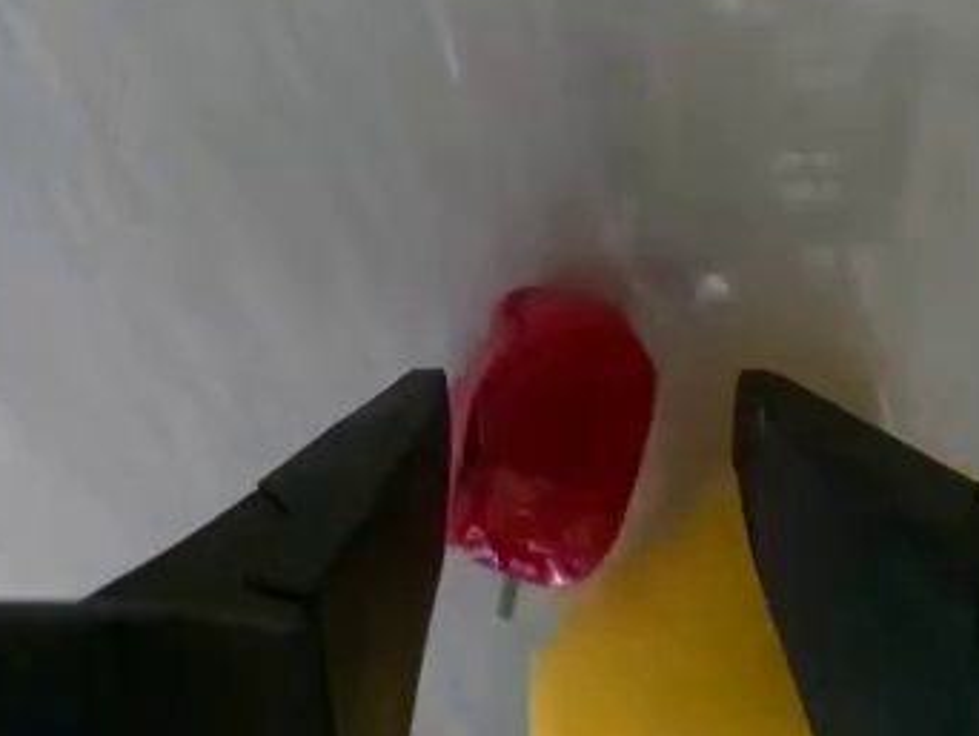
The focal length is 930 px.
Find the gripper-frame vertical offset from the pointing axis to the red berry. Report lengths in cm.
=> It's 0.2cm down.
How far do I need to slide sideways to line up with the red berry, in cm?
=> 0.6cm to the left, more or less.
